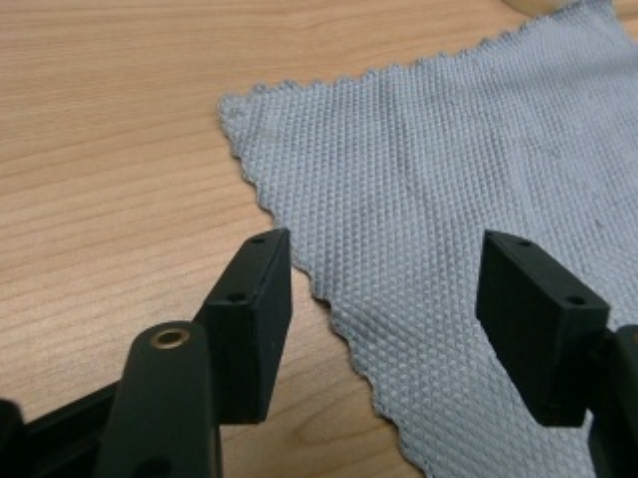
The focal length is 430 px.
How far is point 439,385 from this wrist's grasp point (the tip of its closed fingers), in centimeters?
4.7

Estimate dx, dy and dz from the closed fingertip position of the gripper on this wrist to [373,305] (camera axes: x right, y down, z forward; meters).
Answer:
(0.002, 0.015, 0.030)

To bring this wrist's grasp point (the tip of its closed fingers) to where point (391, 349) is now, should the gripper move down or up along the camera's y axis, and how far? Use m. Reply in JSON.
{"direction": "down", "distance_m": 0.027}

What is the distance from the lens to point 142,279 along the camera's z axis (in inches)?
5.65

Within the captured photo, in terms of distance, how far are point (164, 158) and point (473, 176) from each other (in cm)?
12.2

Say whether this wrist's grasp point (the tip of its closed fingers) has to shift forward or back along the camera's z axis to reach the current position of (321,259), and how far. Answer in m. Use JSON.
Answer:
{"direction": "forward", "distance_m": 0.038}

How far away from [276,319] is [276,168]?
0.09 m

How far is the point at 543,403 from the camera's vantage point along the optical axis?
0.243ft

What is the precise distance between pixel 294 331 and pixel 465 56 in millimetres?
165

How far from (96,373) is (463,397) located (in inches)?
4.25

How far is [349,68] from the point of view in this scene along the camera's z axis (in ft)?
0.68

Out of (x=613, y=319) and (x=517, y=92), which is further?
(x=517, y=92)

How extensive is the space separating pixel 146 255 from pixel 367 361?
8.1 cm

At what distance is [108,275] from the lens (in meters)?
0.14

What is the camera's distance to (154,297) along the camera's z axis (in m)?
0.14

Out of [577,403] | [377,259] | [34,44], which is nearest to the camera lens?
[577,403]

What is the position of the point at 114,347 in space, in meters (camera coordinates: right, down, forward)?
(-0.060, 0.032, 0.131)

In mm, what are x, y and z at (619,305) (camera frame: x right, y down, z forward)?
(106, 24, 146)

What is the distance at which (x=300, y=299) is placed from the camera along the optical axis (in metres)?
0.14

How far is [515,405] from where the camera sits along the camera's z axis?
5.08 inches

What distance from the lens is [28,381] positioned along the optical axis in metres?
0.12

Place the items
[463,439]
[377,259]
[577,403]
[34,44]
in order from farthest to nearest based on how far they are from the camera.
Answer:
[34,44] > [377,259] > [463,439] > [577,403]

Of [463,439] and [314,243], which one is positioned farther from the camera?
[314,243]

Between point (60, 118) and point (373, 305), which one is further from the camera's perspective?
point (60, 118)

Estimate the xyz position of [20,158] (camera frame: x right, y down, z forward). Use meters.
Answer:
(-0.111, -0.030, 0.167)

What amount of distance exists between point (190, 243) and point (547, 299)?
0.12 meters

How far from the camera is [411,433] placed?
0.407ft
